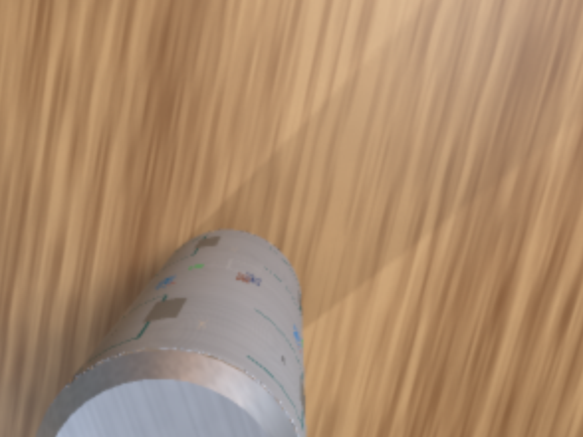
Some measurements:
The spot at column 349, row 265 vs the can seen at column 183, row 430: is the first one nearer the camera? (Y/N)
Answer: N
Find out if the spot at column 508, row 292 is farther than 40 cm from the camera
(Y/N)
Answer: N
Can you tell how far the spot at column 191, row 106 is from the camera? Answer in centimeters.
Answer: That's 25.0 cm.
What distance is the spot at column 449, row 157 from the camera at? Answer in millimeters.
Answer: The spot at column 449, row 157 sits about 252 mm away.
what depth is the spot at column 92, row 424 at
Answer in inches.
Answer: Roughly 5.0 in from the viewpoint.
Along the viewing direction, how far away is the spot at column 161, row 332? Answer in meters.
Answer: It's roughly 0.138 m from the lens.
